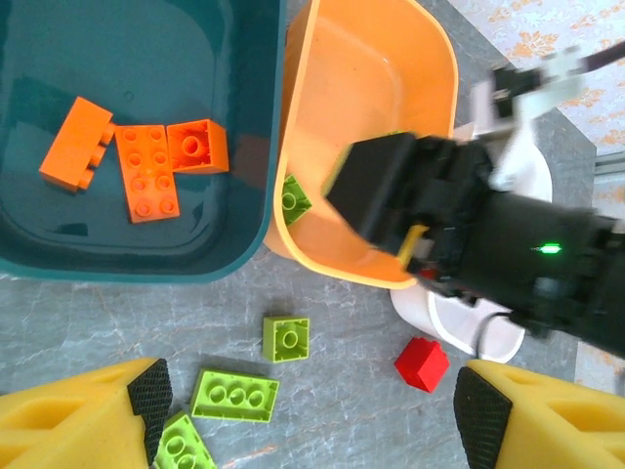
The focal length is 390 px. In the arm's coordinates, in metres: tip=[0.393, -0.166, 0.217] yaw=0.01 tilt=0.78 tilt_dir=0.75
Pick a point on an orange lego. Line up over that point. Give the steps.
Orange lego: pixel (88, 129)
Going straight down, the gripper lands at: (139, 299)
Offset right in the picture ≈ -0.034 m
Offset up in the picture ≈ 0.102 m
Picture right, in the arm's axes = (cos(yaw), sin(yaw)) = (cos(0.01), sin(0.01)) = (1.000, 0.010)
Picture up, in the arm's axes = (-sin(yaw), cos(yaw)) = (-0.010, 1.000)
Move = offset right * picture right + offset up * picture up = -0.034 * (1.000, 0.010) + 0.102 * (-0.010, 1.000) = (-0.035, 0.102) m
Goal = tip + move = (0.393, -0.166) + (-0.035, 0.102) = (0.358, -0.064) m
Length of the move = sqrt((-0.035)^2 + 0.102^2) = 0.108 m
Already lined up (within 0.02 m)? 0.108 >= 0.02, so no
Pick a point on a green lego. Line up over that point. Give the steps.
Green lego: pixel (285, 332)
Going straight down, the gripper lands at: (139, 299)
Offset right in the picture ≈ 0.103 m
Offset up in the picture ≈ -0.031 m
Picture right, in the arm's axes = (cos(yaw), sin(yaw)) = (cos(0.01), sin(0.01)) = (1.000, 0.010)
Picture up, in the arm's axes = (-sin(yaw), cos(yaw)) = (-0.010, 1.000)
Move = offset right * picture right + offset up * picture up = 0.103 * (1.000, 0.010) + (-0.031) * (-0.010, 1.000) = (0.103, -0.030) m
Goal = tip + move = (0.393, -0.166) + (0.103, -0.030) = (0.496, -0.196) m
Length of the move = sqrt(0.103^2 + (-0.030)^2) = 0.107 m
Already lined up (within 0.02 m)? 0.107 >= 0.02, so no
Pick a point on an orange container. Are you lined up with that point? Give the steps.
Orange container: pixel (372, 68)
Going straight down, the gripper lands at: (139, 299)
Offset right in the picture ≈ 0.212 m
Offset up in the picture ≈ 0.211 m
Picture right, in the arm's axes = (cos(yaw), sin(yaw)) = (cos(0.01), sin(0.01)) = (1.000, 0.010)
Picture up, in the arm's axes = (-sin(yaw), cos(yaw)) = (-0.010, 1.000)
Move = offset right * picture right + offset up * picture up = 0.212 * (1.000, 0.010) + 0.211 * (-0.010, 1.000) = (0.210, 0.213) m
Goal = tip + move = (0.393, -0.166) + (0.210, 0.213) = (0.603, 0.047) m
Length of the move = sqrt(0.210^2 + 0.213^2) = 0.299 m
Lined up (within 0.02 m)? 0.299 >= 0.02, so no
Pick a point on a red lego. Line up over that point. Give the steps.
Red lego: pixel (422, 363)
Going straight down, the gripper lands at: (139, 299)
Offset right in the picture ≈ 0.250 m
Offset up in the picture ≈ -0.080 m
Picture right, in the arm's axes = (cos(yaw), sin(yaw)) = (cos(0.01), sin(0.01)) = (1.000, 0.010)
Picture up, in the arm's axes = (-sin(yaw), cos(yaw)) = (-0.010, 1.000)
Move = offset right * picture right + offset up * picture up = 0.250 * (1.000, 0.010) + (-0.080) * (-0.010, 1.000) = (0.251, -0.077) m
Goal = tip + move = (0.393, -0.166) + (0.251, -0.077) = (0.644, -0.243) m
Length of the move = sqrt(0.251^2 + (-0.077)^2) = 0.263 m
Already lined up (within 0.02 m)? 0.263 >= 0.02, so no
